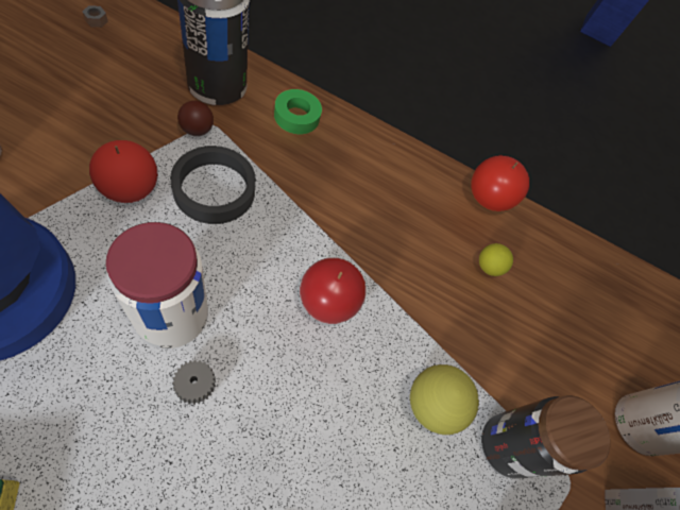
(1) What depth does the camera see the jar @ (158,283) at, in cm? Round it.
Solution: 35
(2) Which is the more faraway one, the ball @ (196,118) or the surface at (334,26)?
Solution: surface at (334,26)
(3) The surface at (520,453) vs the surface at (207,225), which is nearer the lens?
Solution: surface at (520,453)
